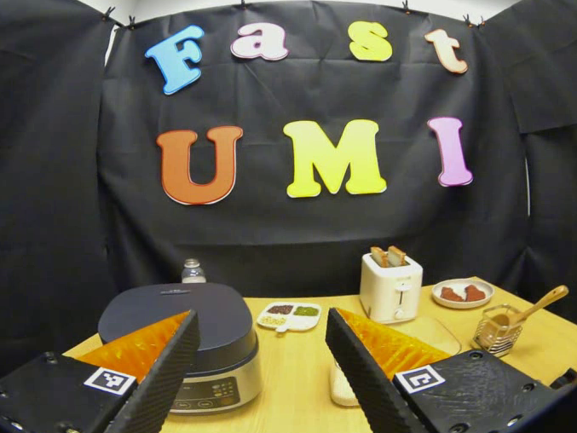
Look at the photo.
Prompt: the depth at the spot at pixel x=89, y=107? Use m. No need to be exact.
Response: Looks like 0.76 meters.

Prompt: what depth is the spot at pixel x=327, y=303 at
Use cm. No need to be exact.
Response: The depth is 79 centimeters.

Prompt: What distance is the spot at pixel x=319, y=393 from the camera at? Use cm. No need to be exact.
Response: 37 centimeters from the camera.

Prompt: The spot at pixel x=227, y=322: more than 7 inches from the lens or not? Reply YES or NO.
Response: YES

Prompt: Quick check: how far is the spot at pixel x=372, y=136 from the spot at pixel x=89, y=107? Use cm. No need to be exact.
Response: ~108 centimeters

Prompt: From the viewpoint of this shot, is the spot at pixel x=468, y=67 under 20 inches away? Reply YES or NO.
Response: NO

